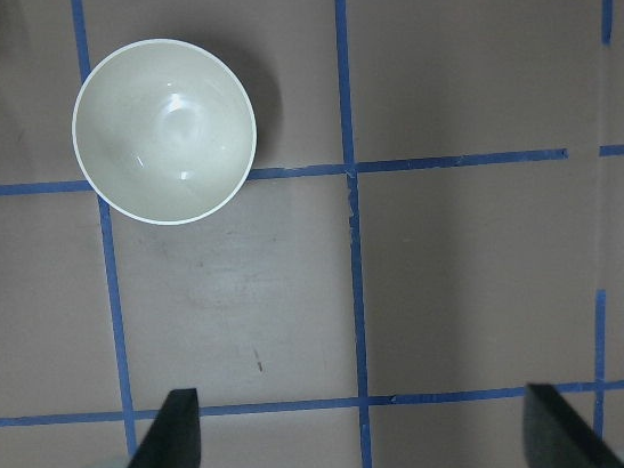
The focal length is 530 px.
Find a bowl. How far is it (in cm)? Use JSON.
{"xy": [165, 120], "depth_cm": 49.5}
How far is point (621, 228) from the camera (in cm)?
51.1
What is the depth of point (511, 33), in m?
0.484
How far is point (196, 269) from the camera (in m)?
0.519
